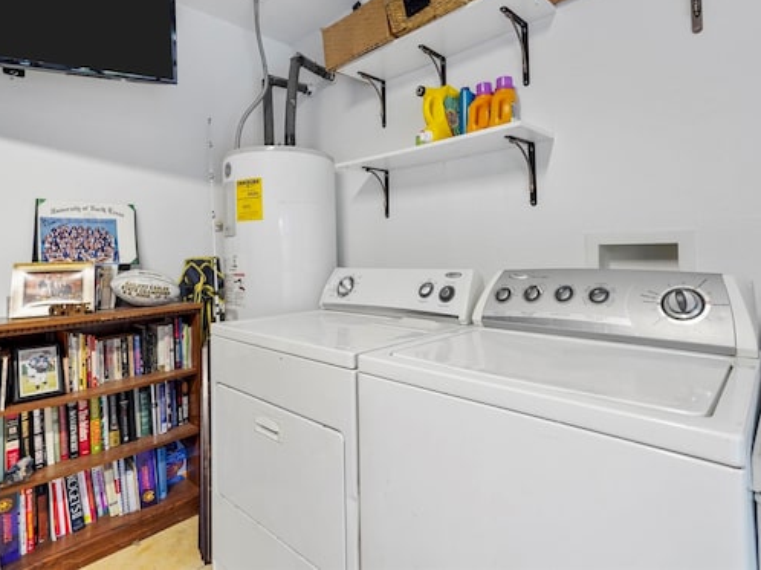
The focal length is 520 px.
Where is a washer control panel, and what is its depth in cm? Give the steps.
Location: (622, 306)
Endpoints: (485, 297), (751, 315)
Size in the image = √((751 - 485)² + (315 - 297)²) = 267 px
Actual size ≈ 63.3 cm
Distance = focal length · actual size / size in the image = 520 · 63.3 / 267 = 123.3 cm
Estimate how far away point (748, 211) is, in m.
1.328
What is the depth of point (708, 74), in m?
1.382
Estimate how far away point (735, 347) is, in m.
1.073
